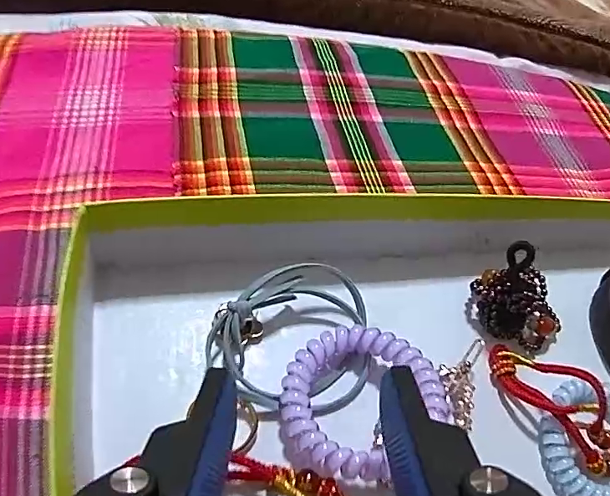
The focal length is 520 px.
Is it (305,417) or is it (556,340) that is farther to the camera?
(556,340)

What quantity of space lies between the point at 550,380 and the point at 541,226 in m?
0.07

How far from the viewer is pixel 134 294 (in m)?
0.17

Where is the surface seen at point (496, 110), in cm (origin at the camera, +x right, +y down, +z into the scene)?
(12.0, -8.6, 29.8)

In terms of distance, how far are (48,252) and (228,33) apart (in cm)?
18.0

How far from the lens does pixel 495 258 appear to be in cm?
21.2

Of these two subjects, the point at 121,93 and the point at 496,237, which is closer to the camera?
the point at 496,237

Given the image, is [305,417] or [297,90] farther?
[297,90]

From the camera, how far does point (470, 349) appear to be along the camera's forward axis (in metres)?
0.18

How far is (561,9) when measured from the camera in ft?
2.01

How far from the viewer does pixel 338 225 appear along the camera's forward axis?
0.603 feet

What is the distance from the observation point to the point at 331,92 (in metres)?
0.27

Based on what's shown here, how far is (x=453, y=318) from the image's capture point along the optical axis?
0.626ft

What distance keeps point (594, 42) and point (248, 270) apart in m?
0.50

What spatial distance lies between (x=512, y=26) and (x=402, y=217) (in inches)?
14.52

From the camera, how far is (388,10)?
41.6 cm

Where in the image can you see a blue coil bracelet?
(577,443)

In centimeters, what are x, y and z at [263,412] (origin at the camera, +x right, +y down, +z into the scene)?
(-1.3, 5.1, 15.4)

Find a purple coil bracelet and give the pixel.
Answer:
[347,405]
